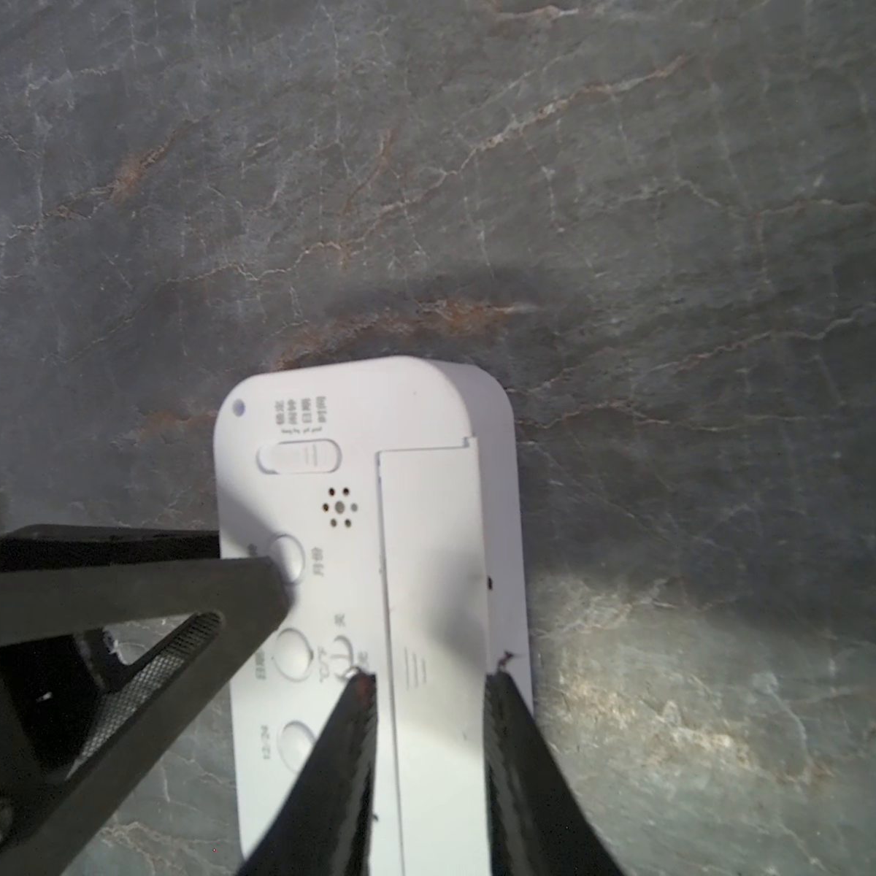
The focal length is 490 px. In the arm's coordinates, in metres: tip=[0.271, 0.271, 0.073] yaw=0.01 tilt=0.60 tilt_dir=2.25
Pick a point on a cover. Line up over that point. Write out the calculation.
Cover: at (426, 569)
Where the gripper would land: (452, 671)
Gap right in the image ≈ -0.006 m
Gap up in the image ≈ 0.020 m
Image right, in the arm's axes = (cos(yaw), sin(yaw)) = (cos(0.01), sin(0.01)) = (1.000, 0.010)
Image up, in the arm's axes = (-sin(yaw), cos(yaw)) = (-0.010, 1.000)
Move = gap right * image right + gap up * image up = -0.006 * (1.000, 0.010) + 0.020 * (-0.010, 1.000) = (-0.006, 0.020) m
Goal = tip + move = (0.271, 0.271) + (-0.006, 0.020) = (0.265, 0.291) m
Length of the move = sqrt((-0.006)^2 + 0.020^2) = 0.021 m
Already lined up (within 0.02 m)? 0.021 >= 0.02, so no
